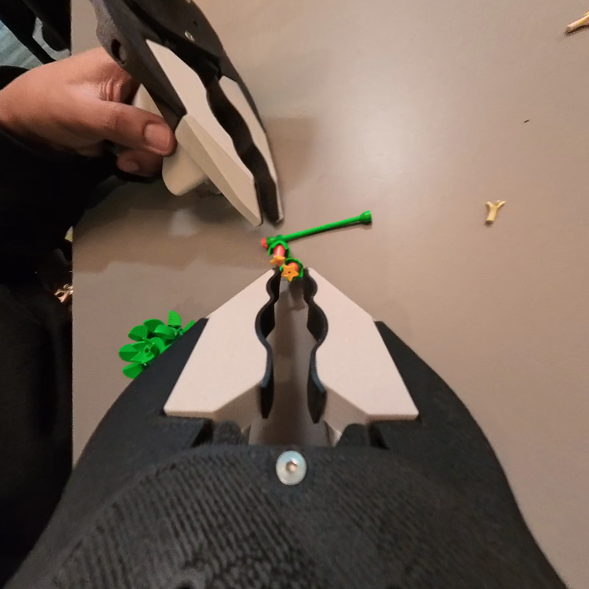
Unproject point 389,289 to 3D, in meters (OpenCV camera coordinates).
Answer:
(0.053, -0.003, 0.143)

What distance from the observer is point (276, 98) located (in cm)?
20.1

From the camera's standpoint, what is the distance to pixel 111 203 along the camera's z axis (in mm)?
244

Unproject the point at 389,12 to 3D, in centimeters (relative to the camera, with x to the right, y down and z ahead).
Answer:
(6.8, -20.3, 18.1)

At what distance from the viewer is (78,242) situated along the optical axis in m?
0.249

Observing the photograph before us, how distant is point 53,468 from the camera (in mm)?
194

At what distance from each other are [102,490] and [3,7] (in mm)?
1285

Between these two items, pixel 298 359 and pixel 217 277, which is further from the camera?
pixel 217 277

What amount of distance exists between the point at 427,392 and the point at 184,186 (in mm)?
171

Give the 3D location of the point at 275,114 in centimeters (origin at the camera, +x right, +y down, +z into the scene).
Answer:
(-1.5, -14.2, 19.8)

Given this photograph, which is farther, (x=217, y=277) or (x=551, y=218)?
(x=217, y=277)

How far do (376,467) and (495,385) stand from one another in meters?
0.102

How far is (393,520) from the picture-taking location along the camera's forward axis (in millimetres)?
44

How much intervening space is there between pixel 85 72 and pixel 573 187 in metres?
0.282

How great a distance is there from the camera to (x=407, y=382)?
0.072 meters

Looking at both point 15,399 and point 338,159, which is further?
point 15,399

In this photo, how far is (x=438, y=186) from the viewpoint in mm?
145

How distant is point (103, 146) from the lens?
192mm

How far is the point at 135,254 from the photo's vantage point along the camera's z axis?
8.57 inches

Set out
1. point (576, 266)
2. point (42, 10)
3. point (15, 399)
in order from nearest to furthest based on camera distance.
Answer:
point (576, 266), point (15, 399), point (42, 10)

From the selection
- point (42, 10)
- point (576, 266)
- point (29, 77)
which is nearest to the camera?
point (576, 266)

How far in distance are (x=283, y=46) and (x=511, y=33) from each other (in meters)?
0.159

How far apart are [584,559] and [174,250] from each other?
27.0cm
